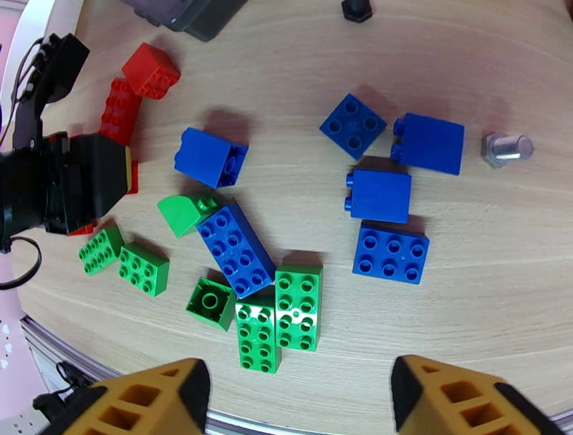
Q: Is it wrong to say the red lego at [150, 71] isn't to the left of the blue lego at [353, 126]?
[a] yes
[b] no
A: a
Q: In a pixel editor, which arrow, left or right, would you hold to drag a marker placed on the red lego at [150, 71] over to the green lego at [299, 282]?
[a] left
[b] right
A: b
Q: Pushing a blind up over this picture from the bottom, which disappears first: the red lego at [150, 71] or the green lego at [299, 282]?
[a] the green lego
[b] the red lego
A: a
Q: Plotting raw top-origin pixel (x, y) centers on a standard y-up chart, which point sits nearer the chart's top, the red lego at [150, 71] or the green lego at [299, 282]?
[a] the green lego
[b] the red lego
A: a
